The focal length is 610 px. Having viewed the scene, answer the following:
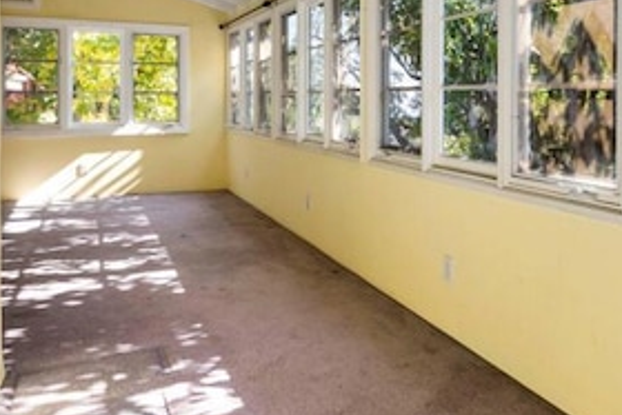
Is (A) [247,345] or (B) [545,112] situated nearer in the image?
(B) [545,112]

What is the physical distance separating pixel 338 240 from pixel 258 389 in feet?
6.46

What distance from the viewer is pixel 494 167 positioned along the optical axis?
2.84m

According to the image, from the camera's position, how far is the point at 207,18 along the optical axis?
26.3 feet

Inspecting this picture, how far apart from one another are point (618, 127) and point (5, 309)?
3589 mm

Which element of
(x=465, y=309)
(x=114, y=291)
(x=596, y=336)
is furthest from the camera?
(x=114, y=291)

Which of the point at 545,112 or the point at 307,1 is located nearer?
the point at 545,112

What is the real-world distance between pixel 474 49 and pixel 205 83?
5.73 metres

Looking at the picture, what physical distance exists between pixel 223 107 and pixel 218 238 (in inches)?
122

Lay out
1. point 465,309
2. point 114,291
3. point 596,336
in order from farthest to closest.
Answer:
point 114,291 > point 465,309 > point 596,336

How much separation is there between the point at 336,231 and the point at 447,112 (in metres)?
1.74

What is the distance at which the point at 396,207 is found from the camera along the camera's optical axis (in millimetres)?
3699

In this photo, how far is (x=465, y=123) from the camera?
3.06m

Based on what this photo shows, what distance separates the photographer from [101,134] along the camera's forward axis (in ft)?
25.7

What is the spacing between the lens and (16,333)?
12.1 feet

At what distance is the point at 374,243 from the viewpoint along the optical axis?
4.06 m

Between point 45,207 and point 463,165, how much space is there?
18.7 ft

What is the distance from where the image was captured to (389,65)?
3.84 meters

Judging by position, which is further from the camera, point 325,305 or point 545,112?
point 325,305

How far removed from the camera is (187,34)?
26.1 ft

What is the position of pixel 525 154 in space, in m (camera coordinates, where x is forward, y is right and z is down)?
(2.61, 0.96, -0.23)

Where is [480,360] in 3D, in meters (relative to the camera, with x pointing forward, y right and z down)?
(2.91, 0.81, 0.70)

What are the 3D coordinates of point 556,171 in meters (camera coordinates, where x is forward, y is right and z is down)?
(2.44, 1.03, -0.15)
